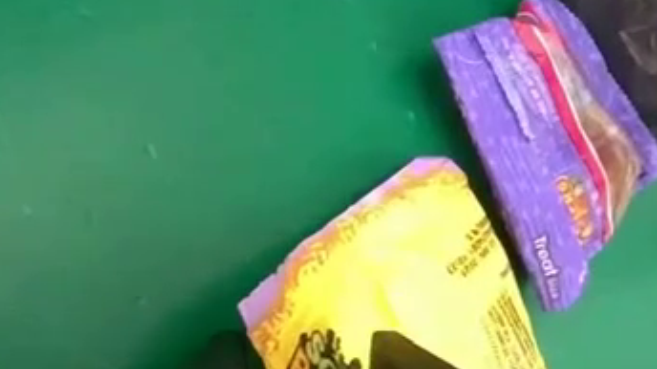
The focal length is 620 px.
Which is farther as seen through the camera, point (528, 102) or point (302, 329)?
point (528, 102)

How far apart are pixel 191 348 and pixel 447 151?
86 mm

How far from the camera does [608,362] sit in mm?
178

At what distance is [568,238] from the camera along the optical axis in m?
0.159

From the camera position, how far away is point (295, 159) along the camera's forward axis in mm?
130

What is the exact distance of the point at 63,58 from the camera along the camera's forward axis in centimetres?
10.5

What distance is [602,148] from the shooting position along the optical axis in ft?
0.592

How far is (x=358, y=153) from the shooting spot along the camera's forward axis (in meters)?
0.142

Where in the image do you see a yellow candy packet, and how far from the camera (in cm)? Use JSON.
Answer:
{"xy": [415, 282], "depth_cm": 11.8}

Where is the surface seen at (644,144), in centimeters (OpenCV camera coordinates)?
(9.2, -1.1, 20.1)

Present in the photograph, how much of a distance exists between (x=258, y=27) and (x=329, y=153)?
0.101 ft

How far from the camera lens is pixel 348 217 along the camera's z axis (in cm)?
11.7

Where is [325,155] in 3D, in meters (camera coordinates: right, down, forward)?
(-0.001, -0.006, 0.136)

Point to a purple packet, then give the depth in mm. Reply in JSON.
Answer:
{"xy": [558, 140], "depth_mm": 167}

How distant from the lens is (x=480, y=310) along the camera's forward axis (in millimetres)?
128

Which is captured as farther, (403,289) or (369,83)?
(369,83)

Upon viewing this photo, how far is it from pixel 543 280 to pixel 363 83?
6.4 centimetres

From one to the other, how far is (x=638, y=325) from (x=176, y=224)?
0.148 meters
